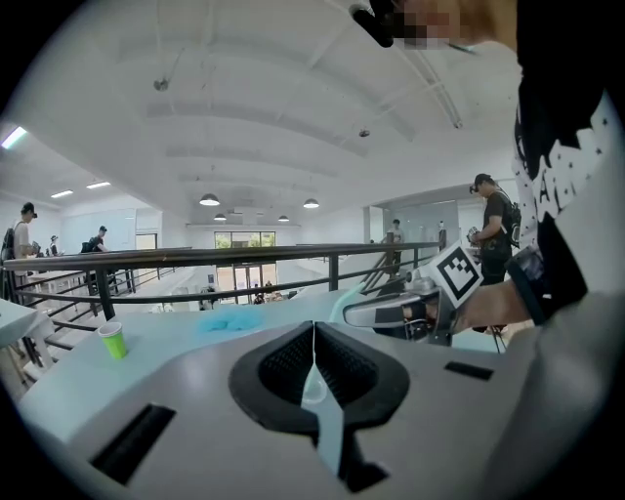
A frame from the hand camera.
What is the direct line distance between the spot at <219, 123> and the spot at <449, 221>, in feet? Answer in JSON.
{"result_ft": 22.2}
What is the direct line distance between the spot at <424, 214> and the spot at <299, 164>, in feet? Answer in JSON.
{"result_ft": 15.0}
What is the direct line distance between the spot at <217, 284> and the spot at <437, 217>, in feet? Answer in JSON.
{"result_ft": 36.8}
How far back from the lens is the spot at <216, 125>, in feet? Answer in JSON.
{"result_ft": 8.1}
